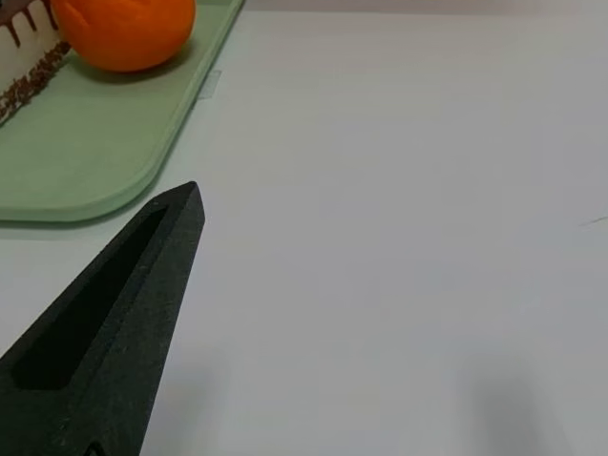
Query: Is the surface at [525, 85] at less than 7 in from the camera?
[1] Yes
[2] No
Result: 2
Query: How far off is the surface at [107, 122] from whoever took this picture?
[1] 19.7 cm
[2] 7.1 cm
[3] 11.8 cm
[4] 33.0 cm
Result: 4
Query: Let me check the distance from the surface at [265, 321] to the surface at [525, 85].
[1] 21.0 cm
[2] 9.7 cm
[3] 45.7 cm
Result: 1
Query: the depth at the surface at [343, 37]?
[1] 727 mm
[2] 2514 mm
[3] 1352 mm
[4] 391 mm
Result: 4
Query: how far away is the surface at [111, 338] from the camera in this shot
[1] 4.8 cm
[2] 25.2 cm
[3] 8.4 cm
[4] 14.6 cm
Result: 3
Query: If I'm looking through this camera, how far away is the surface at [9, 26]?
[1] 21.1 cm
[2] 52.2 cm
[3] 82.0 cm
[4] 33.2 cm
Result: 4
